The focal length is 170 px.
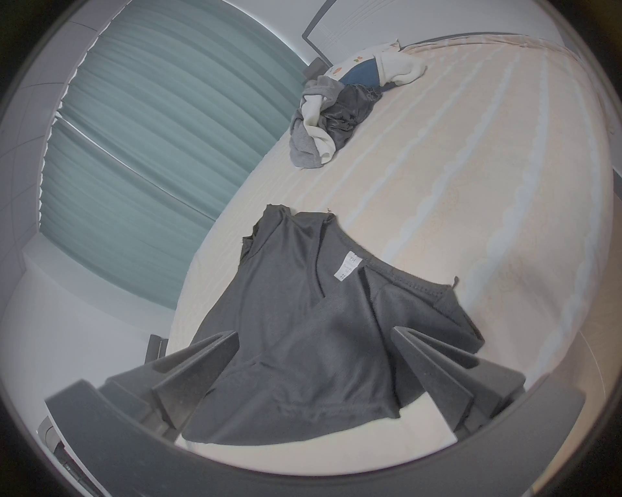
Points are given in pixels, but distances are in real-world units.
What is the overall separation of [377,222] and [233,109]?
161.2cm

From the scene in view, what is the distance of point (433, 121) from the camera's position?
177 mm

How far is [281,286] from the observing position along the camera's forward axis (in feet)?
0.79

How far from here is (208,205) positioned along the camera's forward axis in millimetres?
1434

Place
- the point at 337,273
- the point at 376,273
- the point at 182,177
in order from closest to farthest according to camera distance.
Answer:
the point at 376,273
the point at 337,273
the point at 182,177

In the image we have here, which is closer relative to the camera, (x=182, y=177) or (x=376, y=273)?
(x=376, y=273)

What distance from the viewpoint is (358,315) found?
0.14 metres

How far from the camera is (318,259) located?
217 millimetres

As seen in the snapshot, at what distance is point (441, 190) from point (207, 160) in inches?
65.42

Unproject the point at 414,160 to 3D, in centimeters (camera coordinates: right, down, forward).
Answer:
(13.1, -11.2, 17.6)

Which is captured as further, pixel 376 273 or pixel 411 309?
pixel 376 273

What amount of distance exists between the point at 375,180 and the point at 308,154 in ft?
0.66

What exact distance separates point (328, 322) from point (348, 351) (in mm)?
33

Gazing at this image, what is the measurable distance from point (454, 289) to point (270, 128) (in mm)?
1679

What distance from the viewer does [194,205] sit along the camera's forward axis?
1.38 metres

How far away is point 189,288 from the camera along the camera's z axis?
2.883 feet

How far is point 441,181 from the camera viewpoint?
5.51 inches

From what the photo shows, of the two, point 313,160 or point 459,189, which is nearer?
point 459,189

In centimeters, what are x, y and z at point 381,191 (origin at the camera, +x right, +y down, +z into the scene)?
(8.8, -7.2, 19.4)

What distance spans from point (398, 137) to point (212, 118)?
1557 millimetres

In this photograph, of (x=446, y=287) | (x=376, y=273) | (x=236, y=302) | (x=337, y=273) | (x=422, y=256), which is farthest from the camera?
(x=236, y=302)

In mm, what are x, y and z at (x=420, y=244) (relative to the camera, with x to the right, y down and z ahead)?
(98, -4, 134)

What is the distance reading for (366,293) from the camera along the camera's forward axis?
0.486 ft
